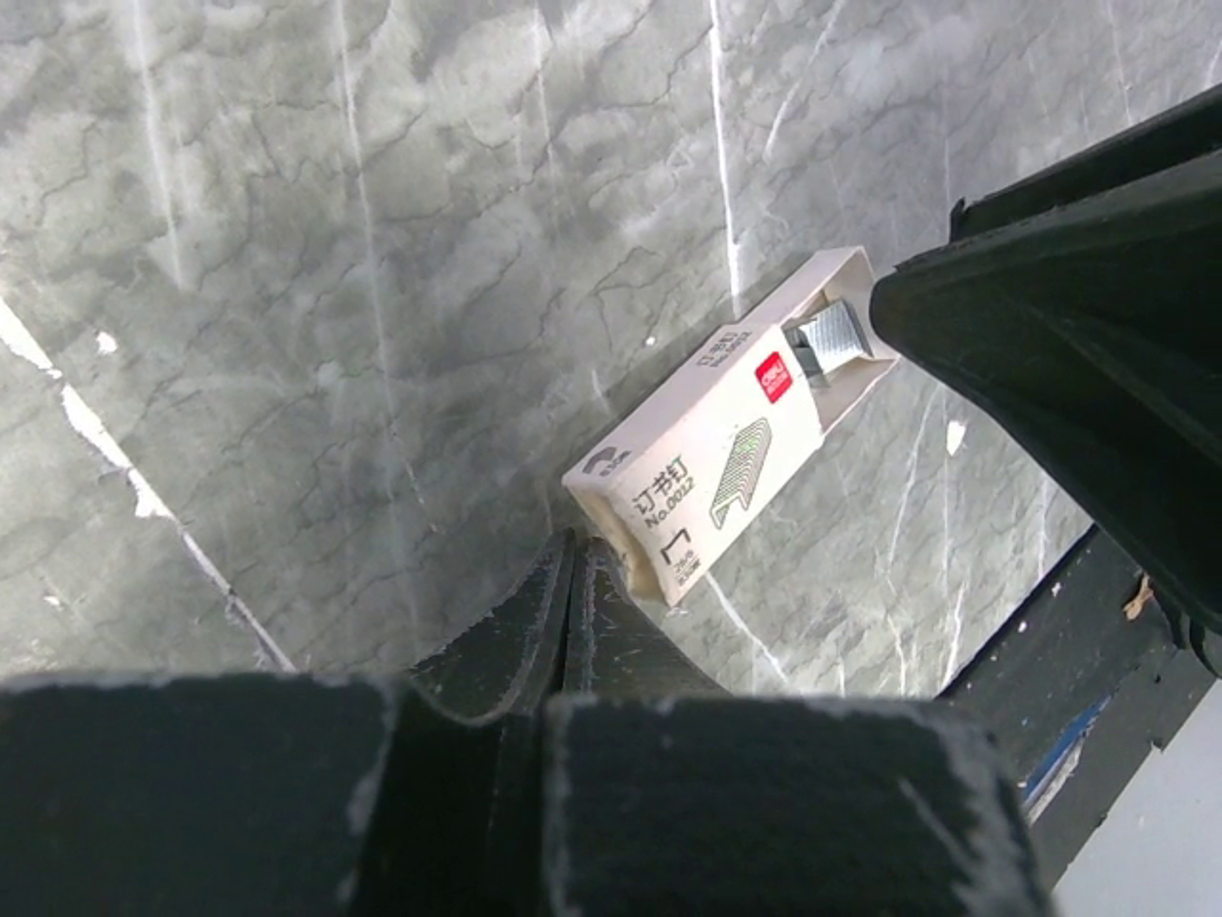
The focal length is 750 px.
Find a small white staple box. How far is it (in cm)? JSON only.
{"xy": [697, 459], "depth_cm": 14.4}
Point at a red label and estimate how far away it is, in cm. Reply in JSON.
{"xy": [774, 377], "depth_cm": 15.1}
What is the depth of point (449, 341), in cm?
13.5
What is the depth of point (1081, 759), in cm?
27.6
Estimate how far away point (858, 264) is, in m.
0.169
